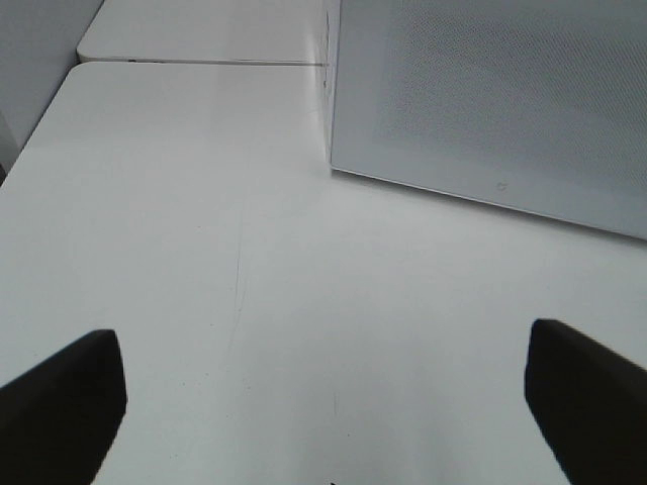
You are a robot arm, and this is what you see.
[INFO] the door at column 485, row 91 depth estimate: 421 mm.
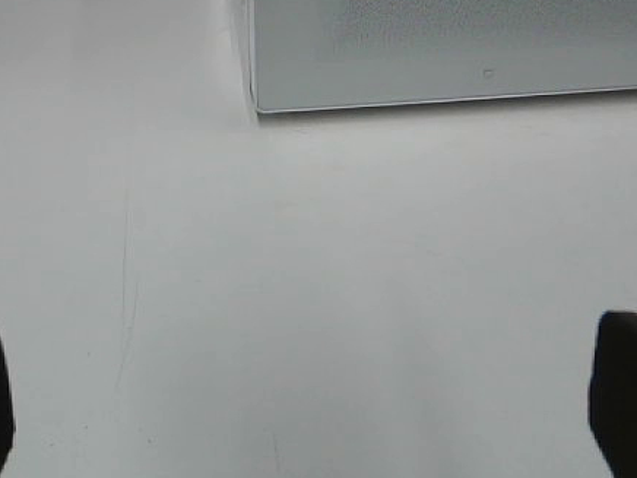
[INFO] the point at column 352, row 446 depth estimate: 372 mm.
